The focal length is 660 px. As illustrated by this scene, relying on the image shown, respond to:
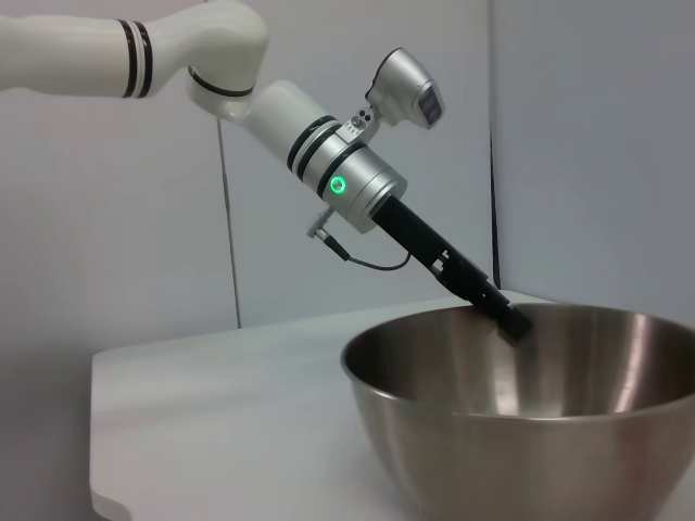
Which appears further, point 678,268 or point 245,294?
point 245,294

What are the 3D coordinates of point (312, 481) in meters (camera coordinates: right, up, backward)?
(-0.029, -0.151, -0.453)

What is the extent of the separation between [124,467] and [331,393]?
201 mm

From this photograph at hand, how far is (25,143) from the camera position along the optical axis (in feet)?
2.582

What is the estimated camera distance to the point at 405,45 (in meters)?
0.952

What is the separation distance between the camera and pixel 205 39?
0.509 meters

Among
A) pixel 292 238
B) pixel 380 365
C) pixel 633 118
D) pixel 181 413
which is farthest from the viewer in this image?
pixel 292 238

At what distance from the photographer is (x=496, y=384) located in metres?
0.512

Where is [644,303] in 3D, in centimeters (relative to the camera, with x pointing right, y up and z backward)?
(33.6, -4.8, -77.0)

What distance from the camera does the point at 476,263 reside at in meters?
1.038

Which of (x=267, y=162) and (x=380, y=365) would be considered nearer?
(x=380, y=365)

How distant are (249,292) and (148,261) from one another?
5.49 inches

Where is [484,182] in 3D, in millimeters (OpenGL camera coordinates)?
(203, 124, -1027)

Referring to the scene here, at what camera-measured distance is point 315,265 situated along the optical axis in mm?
938

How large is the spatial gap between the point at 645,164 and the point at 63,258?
27.41 inches

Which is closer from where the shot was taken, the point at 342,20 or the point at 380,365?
the point at 380,365

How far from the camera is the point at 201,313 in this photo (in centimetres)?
88.6

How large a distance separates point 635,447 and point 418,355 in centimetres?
20.7

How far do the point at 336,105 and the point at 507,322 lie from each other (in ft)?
1.674

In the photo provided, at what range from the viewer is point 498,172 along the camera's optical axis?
1.024 metres

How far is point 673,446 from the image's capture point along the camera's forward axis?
13.21 inches

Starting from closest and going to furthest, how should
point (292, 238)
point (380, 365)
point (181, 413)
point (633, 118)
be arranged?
1. point (380, 365)
2. point (181, 413)
3. point (633, 118)
4. point (292, 238)

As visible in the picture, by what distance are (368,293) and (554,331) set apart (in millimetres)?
489
